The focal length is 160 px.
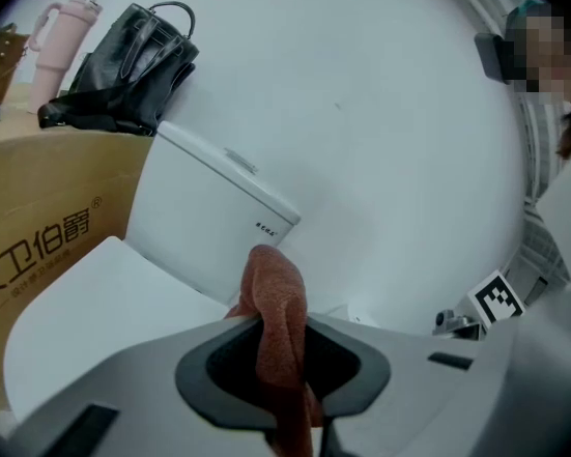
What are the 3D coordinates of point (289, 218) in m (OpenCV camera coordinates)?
(0.008, -0.021, 0.318)

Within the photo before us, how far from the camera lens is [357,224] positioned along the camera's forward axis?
1.864 ft

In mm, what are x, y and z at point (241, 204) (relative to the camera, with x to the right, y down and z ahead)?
(-84, -47, 298)

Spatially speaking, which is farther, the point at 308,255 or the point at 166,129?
the point at 308,255

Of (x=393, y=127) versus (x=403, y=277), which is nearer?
(x=393, y=127)

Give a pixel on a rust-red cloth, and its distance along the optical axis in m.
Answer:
(278, 314), 0.084 m

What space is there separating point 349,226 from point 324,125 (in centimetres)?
35.8

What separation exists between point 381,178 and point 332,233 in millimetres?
274

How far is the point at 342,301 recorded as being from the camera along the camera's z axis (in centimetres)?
71.8

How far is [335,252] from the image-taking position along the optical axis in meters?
0.61

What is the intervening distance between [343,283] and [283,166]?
0.56 metres

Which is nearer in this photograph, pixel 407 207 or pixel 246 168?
pixel 246 168

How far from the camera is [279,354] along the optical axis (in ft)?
0.25

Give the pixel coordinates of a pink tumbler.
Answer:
(54, 50)

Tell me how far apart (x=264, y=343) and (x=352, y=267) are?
0.65 meters

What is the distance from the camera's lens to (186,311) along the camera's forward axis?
27.4 cm

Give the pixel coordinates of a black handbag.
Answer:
(131, 64)

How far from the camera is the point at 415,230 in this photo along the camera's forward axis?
59.5cm

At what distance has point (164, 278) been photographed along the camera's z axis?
290mm

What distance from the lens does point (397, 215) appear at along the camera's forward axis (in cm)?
56.4
